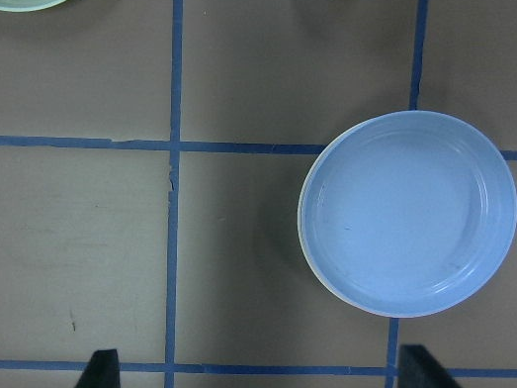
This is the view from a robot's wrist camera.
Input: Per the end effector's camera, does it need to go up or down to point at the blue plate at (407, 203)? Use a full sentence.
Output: To face the blue plate at (407, 203) head-on, the arm should shift in its camera frame up.
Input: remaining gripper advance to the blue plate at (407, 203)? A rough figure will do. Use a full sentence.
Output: The along-axis distance from the fingertips to the blue plate at (407, 203) works out to 0.32 m.
